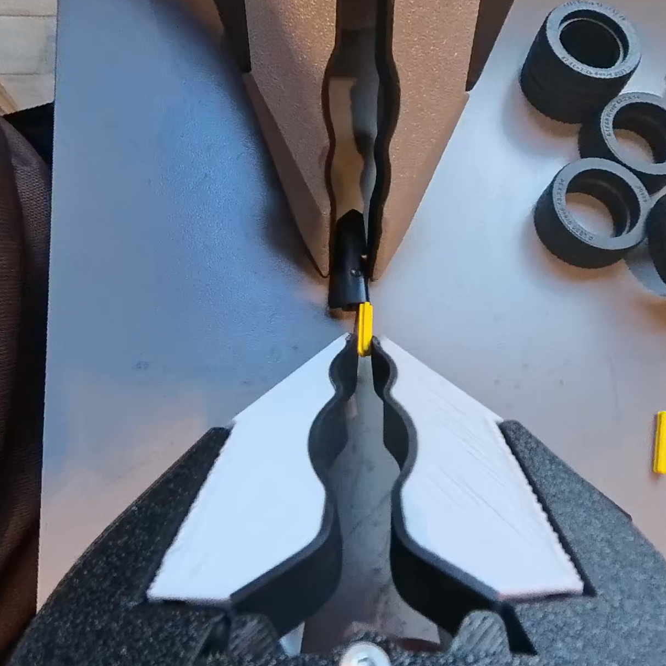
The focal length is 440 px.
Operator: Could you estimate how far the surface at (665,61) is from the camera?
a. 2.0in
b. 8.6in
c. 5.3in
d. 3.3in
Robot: b
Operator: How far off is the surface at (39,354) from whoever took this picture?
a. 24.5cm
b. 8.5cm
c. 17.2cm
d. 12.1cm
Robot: c
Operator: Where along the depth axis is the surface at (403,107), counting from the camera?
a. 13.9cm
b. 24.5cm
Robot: a
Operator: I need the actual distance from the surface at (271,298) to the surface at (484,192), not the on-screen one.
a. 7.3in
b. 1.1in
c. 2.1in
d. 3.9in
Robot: d
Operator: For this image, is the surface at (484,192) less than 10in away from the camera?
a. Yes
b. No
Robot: a
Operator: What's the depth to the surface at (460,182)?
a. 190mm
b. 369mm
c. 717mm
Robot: a
